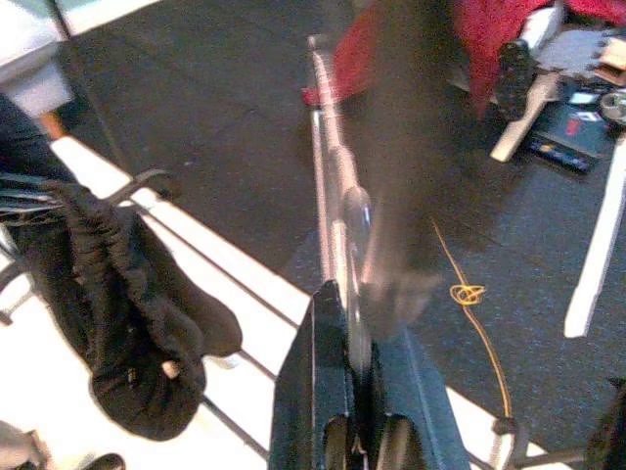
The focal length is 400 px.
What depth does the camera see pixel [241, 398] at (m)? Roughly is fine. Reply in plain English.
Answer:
From the look of it, pixel [241, 398] is 0.82 m from the camera.
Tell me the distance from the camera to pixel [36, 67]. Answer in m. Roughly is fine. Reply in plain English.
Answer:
The distance between the lens and pixel [36, 67] is 0.98 m.
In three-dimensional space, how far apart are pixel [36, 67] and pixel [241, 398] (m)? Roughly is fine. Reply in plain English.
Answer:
From pixel [36, 67] to pixel [241, 398] it is 0.93 m.
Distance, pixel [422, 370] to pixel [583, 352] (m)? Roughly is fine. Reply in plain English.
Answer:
Measured in 3D, the distance from pixel [422, 370] to pixel [583, 352] is 1.10 m.
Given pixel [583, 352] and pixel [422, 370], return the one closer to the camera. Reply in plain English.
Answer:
Measured from the camera, the closer of pixel [583, 352] and pixel [422, 370] is pixel [422, 370].
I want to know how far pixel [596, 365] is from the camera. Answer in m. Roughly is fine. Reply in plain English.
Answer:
Seen from the camera, pixel [596, 365] lies at a depth of 0.92 m.
